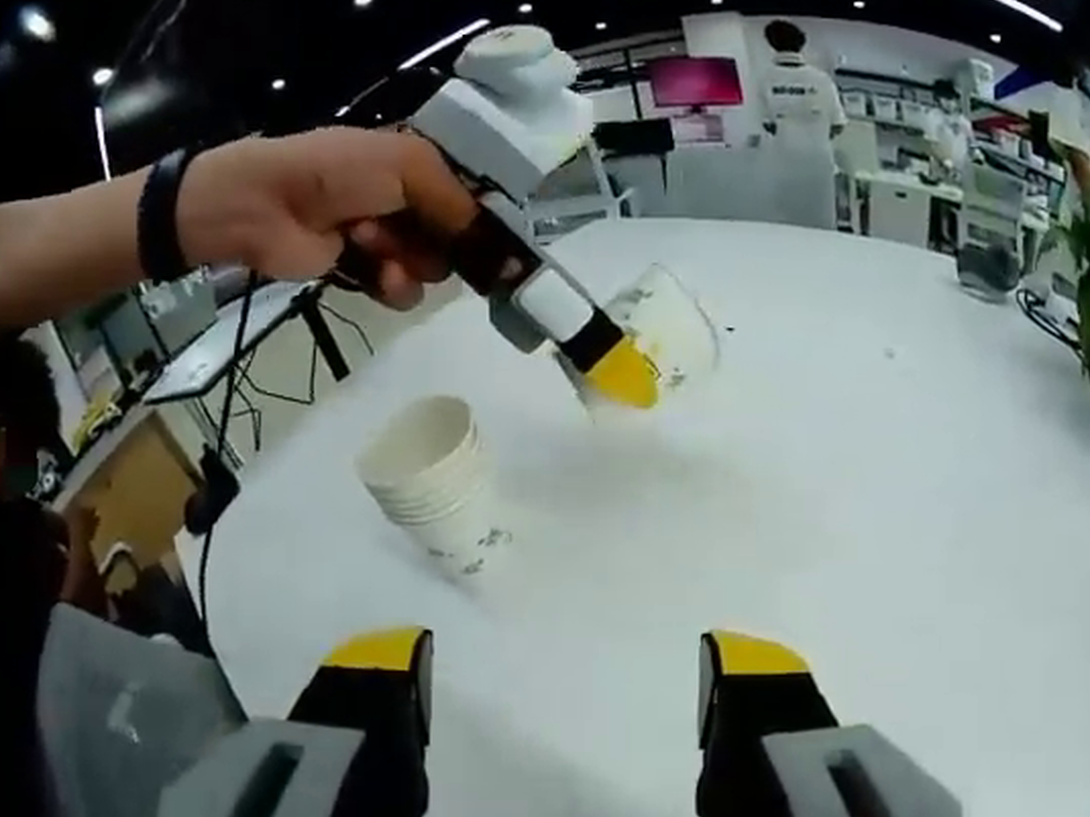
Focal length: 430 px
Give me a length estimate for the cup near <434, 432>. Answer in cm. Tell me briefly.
Looks like 10.8cm.

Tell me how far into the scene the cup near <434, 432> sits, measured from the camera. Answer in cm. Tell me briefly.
Roughly 25.0cm from the viewpoint.

